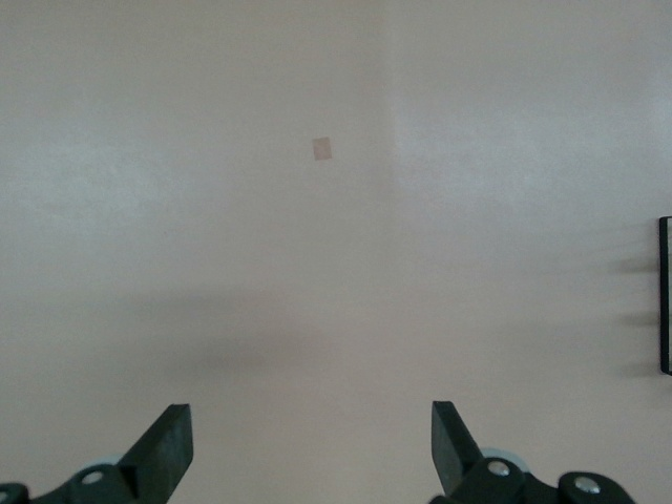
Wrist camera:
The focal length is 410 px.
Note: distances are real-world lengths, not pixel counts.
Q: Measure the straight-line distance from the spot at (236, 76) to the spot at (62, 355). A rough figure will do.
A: 48 cm.
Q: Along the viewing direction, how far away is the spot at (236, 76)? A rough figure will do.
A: 56 cm.
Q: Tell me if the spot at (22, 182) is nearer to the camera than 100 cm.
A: Yes.
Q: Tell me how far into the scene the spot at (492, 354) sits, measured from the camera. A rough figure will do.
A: 58 cm.
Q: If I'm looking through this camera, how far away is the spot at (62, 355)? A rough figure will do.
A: 60 cm.
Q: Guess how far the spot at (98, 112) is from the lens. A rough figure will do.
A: 56 cm.
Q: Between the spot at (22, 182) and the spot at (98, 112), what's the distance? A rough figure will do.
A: 15 cm.
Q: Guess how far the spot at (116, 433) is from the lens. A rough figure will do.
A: 61 cm.
